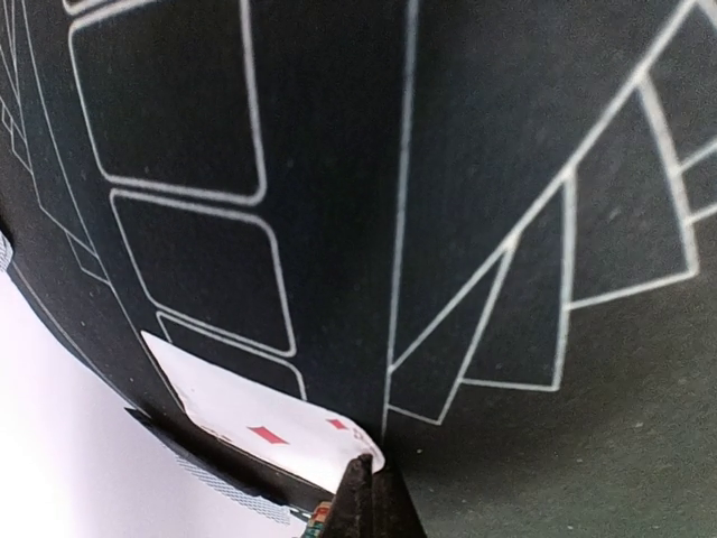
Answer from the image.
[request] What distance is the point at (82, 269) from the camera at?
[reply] Approximately 99 mm.
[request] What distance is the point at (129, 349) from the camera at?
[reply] Approximately 122 mm.
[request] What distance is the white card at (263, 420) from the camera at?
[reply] Approximately 104 mm.
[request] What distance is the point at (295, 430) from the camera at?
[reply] Approximately 99 mm.
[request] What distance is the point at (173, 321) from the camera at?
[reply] Approximately 90 mm.
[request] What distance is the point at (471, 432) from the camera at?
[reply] Approximately 70 mm.
